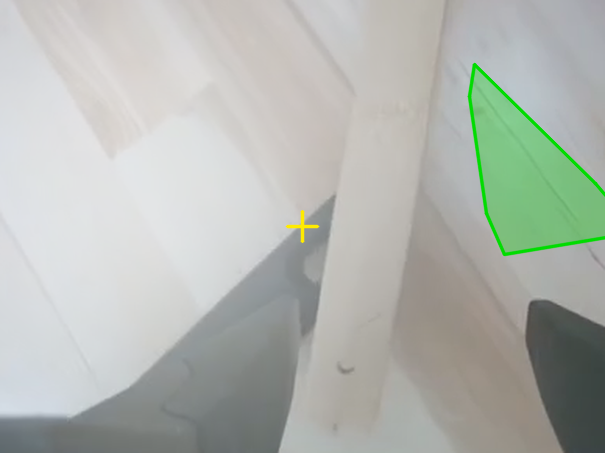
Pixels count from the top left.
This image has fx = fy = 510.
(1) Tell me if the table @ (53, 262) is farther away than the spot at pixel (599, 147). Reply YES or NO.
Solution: YES.
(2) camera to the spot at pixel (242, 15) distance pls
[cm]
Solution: Somewhere near 16.7cm.
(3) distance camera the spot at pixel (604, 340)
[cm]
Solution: 7.6cm from the camera.
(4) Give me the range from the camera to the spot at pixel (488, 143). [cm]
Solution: Approximately 14.5cm.
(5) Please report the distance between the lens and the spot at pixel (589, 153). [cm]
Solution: It's about 13.7cm away.
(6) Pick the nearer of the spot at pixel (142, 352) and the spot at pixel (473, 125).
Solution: The spot at pixel (473, 125), by the look of it.
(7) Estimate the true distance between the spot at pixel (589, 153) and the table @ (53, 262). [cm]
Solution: Estimated: 17.5cm.
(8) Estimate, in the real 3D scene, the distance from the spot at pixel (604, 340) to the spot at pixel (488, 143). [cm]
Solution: Roughly 8.1cm.
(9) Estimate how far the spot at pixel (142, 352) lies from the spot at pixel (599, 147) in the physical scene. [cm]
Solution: 15.5cm or so.
